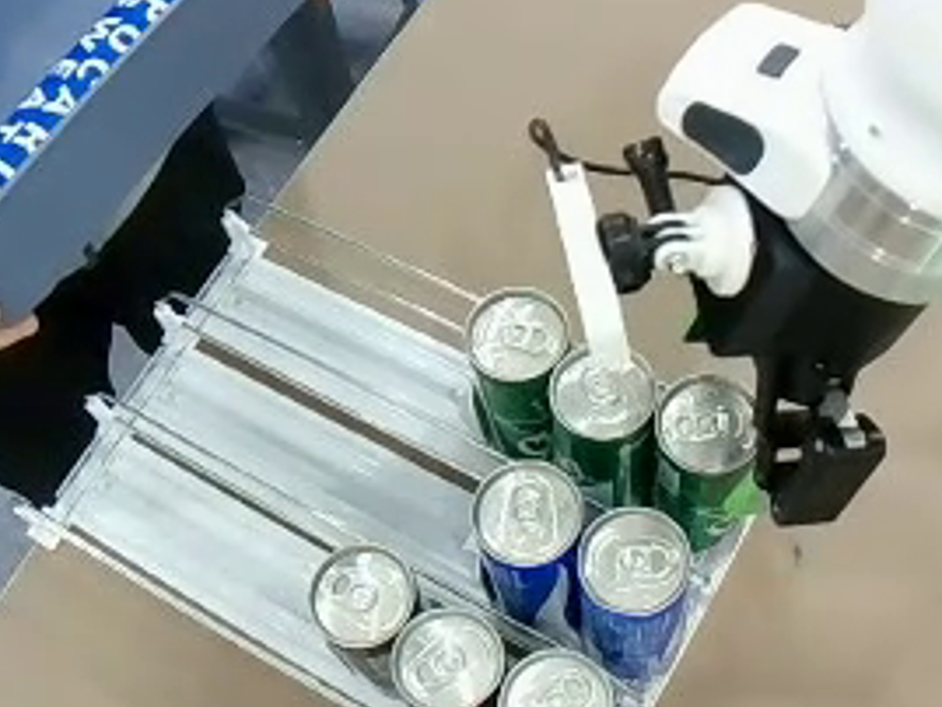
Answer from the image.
Query: Not the length, the width: how wide is the blue can @ (639, 554)? No need to be exact. Say it as you would aloud.
Result: five centimetres
Query: distance from camera to the blue can @ (639, 554)? No need to be exact. Say it as you would aloud.
Result: fifty-six centimetres
